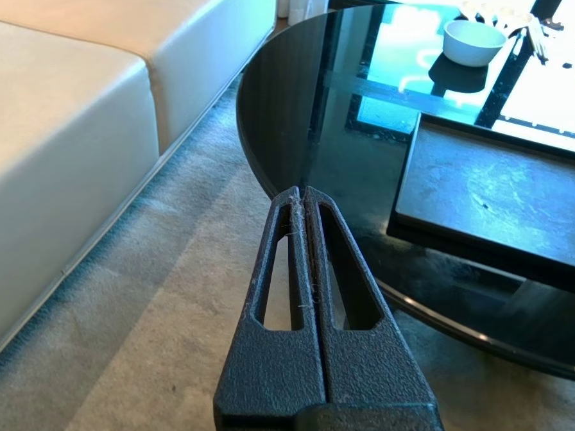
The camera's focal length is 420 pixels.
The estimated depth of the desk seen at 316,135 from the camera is 64.4 centimeters.
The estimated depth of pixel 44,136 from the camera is 62.0 centimeters.
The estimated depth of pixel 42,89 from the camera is 69.7 centimeters.
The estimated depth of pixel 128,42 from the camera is 86.0 centimeters.
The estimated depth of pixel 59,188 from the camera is 68.1 centimeters.
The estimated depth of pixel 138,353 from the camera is 82.2 centimeters.
